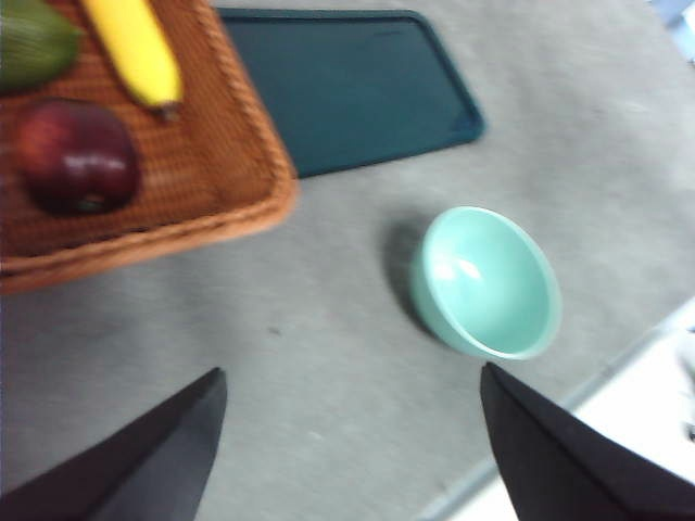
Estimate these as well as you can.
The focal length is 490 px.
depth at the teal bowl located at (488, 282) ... 43 centimeters
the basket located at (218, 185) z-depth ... 35 centimeters
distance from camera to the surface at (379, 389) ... 35 centimeters
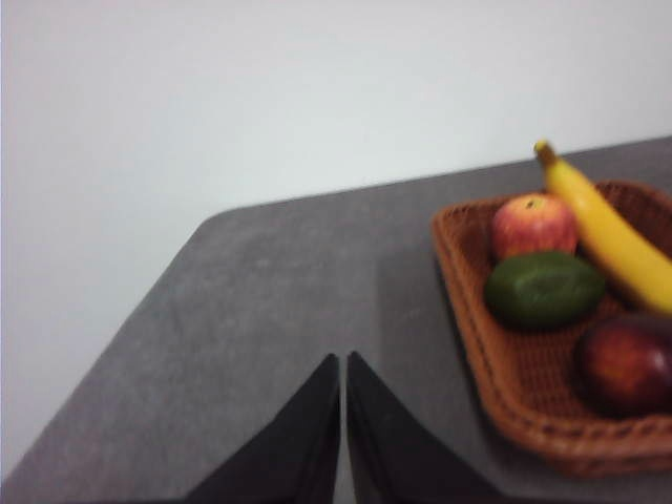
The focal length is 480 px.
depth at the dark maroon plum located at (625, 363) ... 25 centimeters
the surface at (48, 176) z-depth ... 74 centimeters
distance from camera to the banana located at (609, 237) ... 37 centimeters
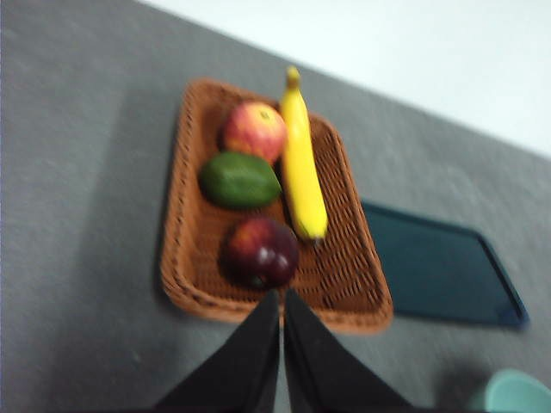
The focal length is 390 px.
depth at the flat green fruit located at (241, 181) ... 37 centimeters
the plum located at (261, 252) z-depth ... 32 centimeters
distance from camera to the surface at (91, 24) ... 53 centimeters
